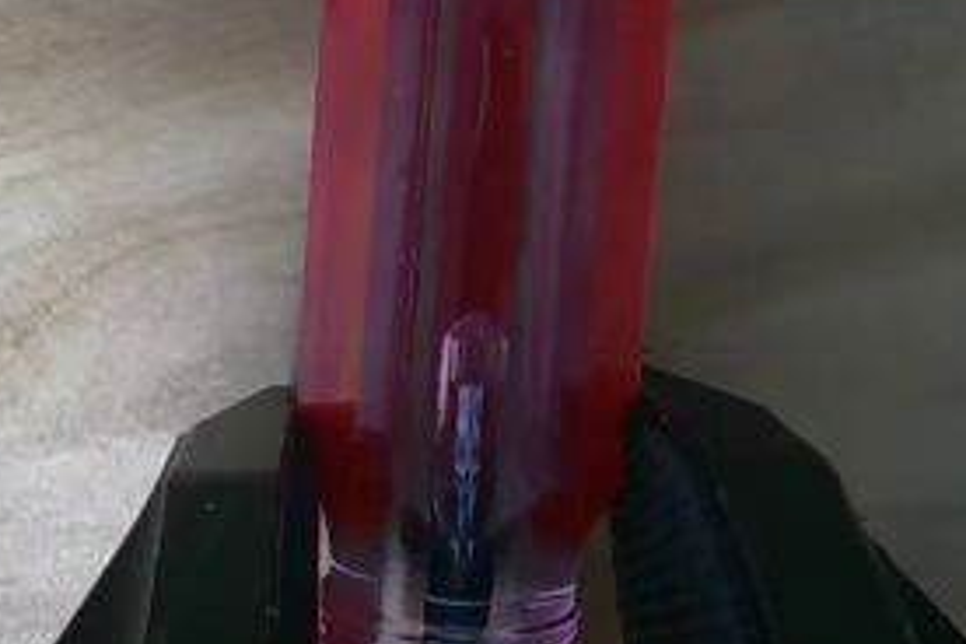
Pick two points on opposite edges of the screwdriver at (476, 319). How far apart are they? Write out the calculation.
True size ≈ 2.2 cm
Edges: (305, 305), (643, 333)
Apparent size = √((643 - 305)² + (333 - 305)²) = 339 px
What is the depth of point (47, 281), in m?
0.114
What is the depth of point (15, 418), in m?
0.116
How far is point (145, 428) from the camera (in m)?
0.114
